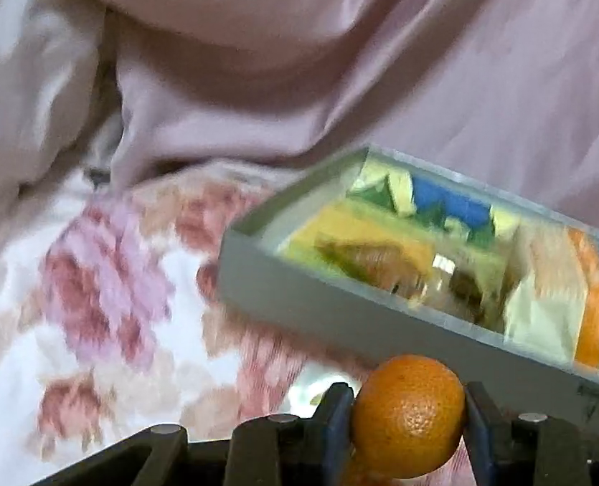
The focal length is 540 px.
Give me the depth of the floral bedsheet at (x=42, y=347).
Somewhere near 27.2 centimetres.
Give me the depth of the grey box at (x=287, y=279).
Somewhere near 23.5 centimetres.
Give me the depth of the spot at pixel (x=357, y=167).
Somewhere near 44.2 centimetres.
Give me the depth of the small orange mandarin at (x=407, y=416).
Somewhere near 12.8 centimetres.
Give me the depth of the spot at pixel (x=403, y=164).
Somewhere near 45.1 centimetres.
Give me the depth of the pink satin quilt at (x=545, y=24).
Somewhere near 47.6 centimetres.
